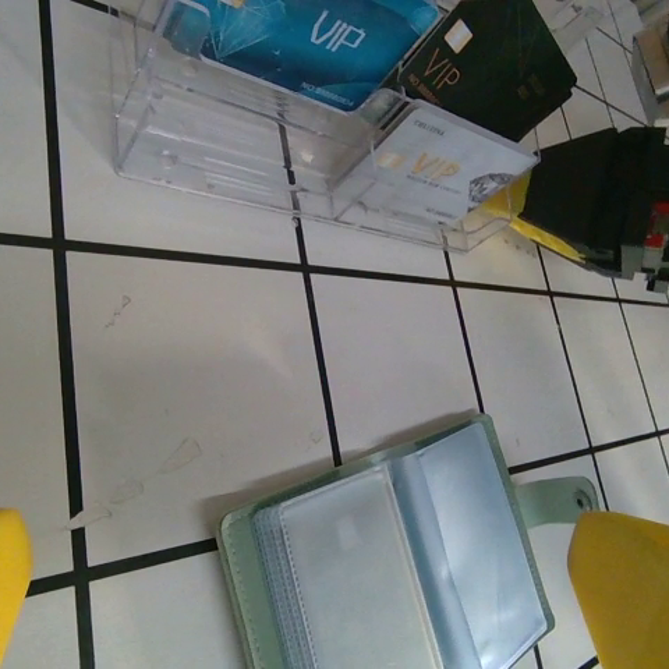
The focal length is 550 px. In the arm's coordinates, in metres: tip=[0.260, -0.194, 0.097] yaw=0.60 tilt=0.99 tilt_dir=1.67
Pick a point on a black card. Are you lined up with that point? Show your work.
Black card: pixel (492, 66)
Spot straight below the gripper: (115, 541)
Offset right in the picture ≈ 0.101 m
Offset up in the picture ≈ 0.177 m
Picture right, in the arm's axes = (cos(yaw), sin(yaw)) = (cos(0.60), sin(0.60)) = (0.825, 0.565)
Picture up, in the arm's axes = (-sin(yaw), cos(yaw)) = (-0.565, 0.825)
Move = offset right × picture right + offset up × picture up = 0.101 × (0.825, 0.565) + 0.177 × (-0.565, 0.825) = (-0.017, 0.203) m
Goal = tip + move = (0.260, -0.194) + (-0.017, 0.203) = (0.243, 0.009) m
Distance to move = √((-0.017)² + 0.203²) = 0.204 m
Lined up (within 0.02 m)? 0.204 ≥ 0.02, so no
